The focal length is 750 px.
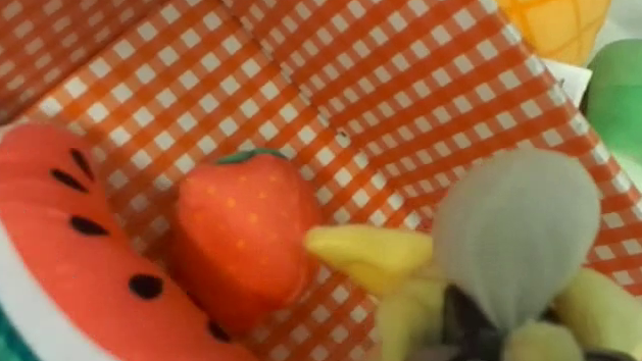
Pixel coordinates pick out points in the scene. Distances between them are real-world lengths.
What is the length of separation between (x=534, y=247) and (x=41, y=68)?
165 millimetres

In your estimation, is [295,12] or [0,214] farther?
[295,12]

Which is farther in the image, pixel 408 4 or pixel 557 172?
pixel 408 4

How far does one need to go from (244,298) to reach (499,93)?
0.329 ft

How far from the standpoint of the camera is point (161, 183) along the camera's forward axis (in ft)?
0.873

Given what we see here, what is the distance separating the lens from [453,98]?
0.236m

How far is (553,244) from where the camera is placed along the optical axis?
0.518 ft

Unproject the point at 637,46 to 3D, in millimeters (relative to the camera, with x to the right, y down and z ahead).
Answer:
(123, -52, 291)

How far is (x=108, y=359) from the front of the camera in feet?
0.575

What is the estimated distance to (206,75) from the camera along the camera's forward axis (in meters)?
0.275

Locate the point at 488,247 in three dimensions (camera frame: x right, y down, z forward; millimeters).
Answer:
(36, 14, 157)

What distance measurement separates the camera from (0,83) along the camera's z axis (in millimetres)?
230

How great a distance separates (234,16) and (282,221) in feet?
0.305

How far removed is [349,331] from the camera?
0.922ft

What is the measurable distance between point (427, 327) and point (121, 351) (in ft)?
0.239

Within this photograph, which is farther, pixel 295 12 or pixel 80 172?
pixel 295 12

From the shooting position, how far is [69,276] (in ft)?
0.610

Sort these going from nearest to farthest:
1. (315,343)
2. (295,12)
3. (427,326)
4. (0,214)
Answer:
1. (427,326)
2. (0,214)
3. (295,12)
4. (315,343)

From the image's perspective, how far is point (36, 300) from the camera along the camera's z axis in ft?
0.598

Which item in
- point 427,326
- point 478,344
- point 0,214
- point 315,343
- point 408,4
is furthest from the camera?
point 315,343

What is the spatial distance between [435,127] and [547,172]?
0.083 meters

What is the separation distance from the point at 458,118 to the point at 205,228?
0.286 ft

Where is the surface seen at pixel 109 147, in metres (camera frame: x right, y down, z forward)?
(-0.072, -0.011, 0.261)
